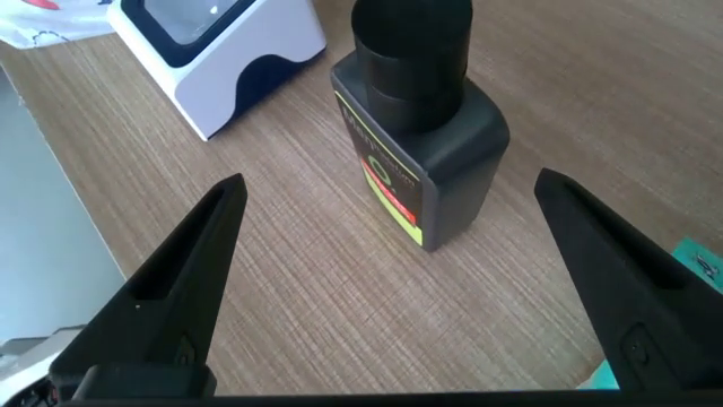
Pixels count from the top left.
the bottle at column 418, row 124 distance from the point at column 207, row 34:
158 millimeters
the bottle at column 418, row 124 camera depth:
113 millimeters
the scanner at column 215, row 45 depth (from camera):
205 millimeters
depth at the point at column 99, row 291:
1063 millimeters
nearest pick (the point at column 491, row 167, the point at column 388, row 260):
The point at column 491, row 167
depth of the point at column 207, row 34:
208 millimeters
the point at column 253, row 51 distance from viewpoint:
222 millimeters
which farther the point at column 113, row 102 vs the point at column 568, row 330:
The point at column 113, row 102
